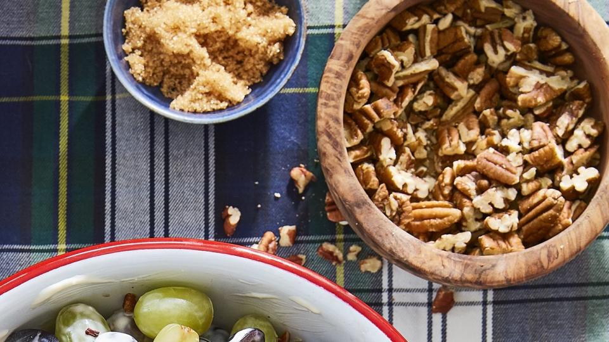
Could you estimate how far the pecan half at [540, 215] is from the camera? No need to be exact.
Roughly 19 inches.
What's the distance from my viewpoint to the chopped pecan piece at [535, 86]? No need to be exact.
Roughly 19 inches.
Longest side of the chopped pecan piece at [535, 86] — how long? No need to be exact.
Roughly 1 inch.
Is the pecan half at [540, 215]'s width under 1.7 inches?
Yep.
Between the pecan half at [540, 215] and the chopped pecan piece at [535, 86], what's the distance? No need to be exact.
Roughly 2 inches.
